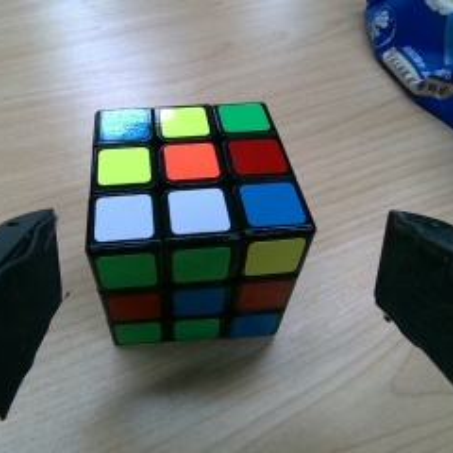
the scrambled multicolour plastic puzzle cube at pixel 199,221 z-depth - 9 centimeters
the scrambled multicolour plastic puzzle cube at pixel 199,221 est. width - 5 centimeters
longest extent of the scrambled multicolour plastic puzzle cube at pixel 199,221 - 7 centimeters
